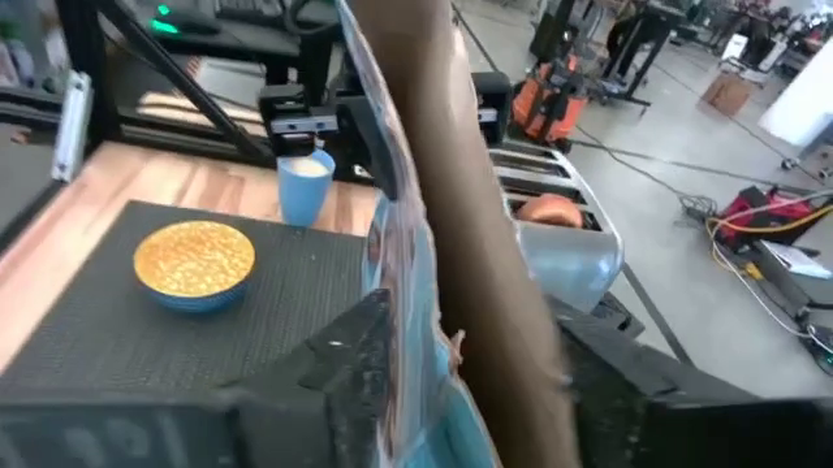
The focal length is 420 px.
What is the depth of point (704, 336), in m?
2.19
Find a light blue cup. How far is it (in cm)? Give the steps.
Location: (302, 189)
Edge pixels: (278, 189), (328, 187)
Size in the image = √((328 − 278)² + (189 − 187)²) = 50 px
Real size ≈ 7.1 cm
Depth = focal length × real size ÷ size in the image = 420 × 7.1 ÷ 50 = 59.6 cm
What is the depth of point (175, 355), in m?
0.44
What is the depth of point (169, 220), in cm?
58.4
